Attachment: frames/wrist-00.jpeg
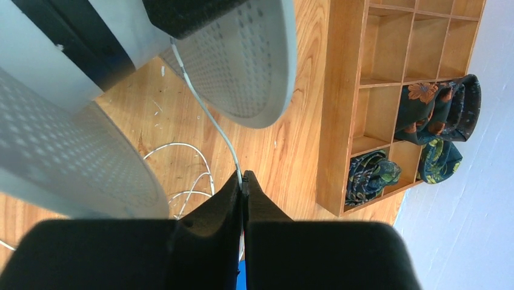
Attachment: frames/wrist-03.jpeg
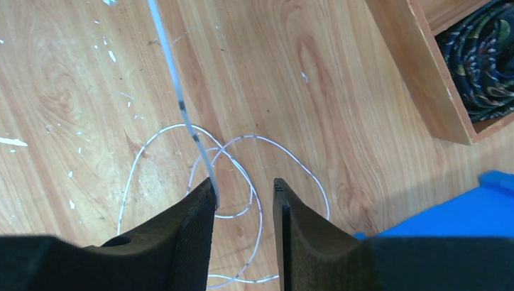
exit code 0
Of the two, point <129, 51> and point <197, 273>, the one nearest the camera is point <197, 273>.
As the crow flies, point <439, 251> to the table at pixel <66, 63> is 27.0 centimeters.
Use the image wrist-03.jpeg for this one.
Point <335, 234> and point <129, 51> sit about 21.7 centimeters from each other.
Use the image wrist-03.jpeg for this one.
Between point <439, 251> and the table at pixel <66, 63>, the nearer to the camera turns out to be point <439, 251>.
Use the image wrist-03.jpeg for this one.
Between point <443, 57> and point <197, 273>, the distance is 21.7 centimeters.
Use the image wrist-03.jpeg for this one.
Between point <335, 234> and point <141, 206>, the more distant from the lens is point <141, 206>.
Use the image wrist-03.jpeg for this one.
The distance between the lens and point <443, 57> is 21.4 centimeters.
